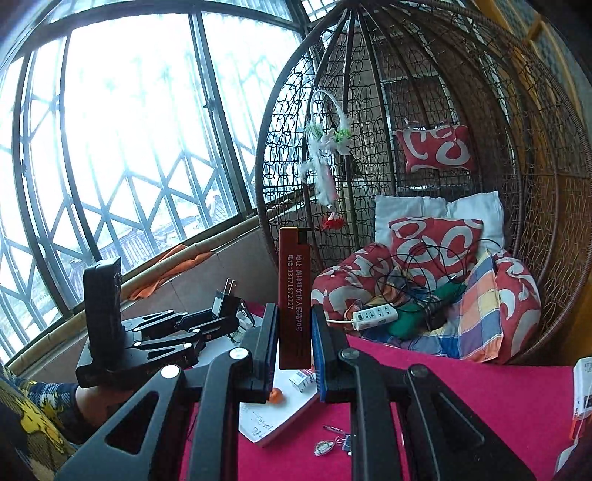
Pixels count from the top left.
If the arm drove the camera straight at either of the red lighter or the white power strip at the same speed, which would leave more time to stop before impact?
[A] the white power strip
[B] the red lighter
A
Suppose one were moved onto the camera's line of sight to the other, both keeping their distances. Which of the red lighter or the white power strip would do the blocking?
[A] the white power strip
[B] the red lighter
B
